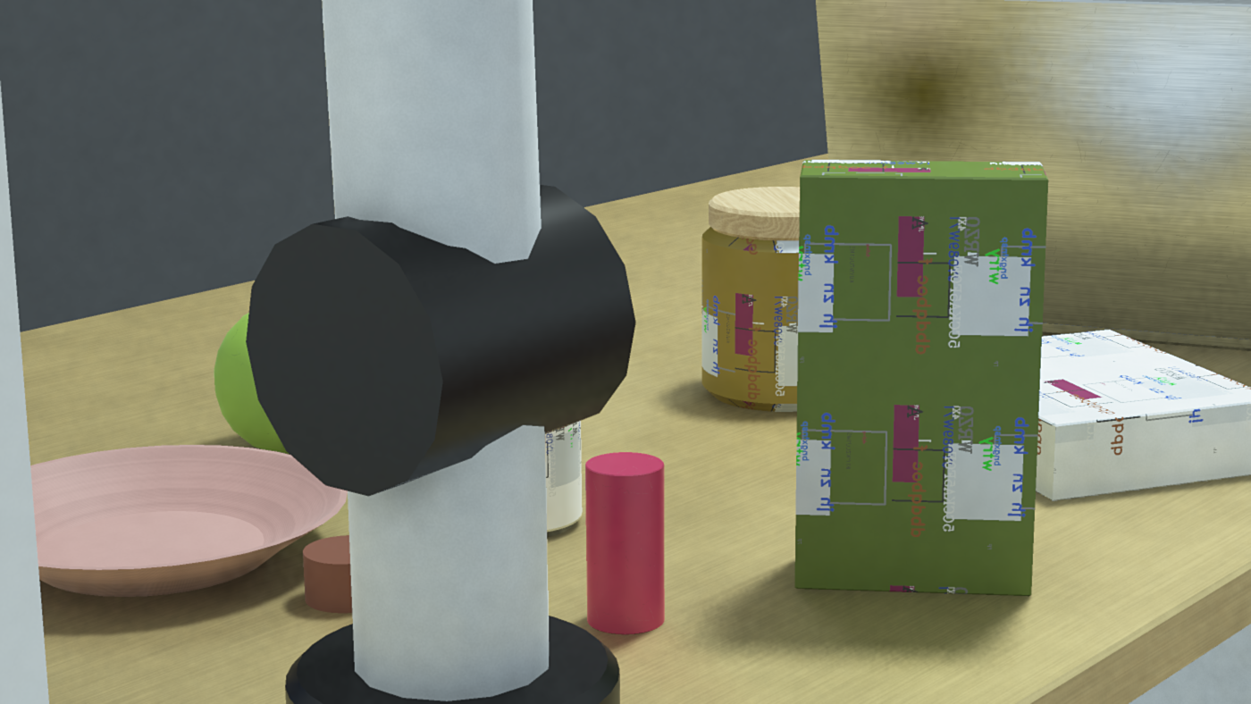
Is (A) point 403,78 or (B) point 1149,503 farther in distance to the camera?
(B) point 1149,503

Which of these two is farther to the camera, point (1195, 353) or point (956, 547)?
point (1195, 353)

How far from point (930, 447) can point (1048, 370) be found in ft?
0.77

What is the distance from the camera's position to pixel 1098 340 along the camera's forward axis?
3.797 ft

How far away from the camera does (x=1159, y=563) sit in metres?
0.93

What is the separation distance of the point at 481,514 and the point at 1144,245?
676 millimetres

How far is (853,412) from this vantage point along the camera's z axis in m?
0.89

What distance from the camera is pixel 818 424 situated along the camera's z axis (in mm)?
889

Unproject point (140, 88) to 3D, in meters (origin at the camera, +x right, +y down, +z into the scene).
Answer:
(-0.726, -0.395, 3.290)

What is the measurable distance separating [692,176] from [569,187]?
20.9 cm

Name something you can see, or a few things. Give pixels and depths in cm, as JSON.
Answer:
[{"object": "box", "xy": [1134, 418], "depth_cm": 102.0}, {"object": "cylinder", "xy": [625, 542], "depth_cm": 85.0}]

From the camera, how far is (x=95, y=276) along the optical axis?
333.6cm

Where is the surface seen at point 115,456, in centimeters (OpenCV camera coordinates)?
(-23.6, 4.8, 101.9)

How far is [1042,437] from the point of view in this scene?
3.342 feet

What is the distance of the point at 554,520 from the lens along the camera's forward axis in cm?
96.8

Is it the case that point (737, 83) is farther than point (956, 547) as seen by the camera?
Yes

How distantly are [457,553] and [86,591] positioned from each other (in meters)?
0.27

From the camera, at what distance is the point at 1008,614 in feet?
2.88
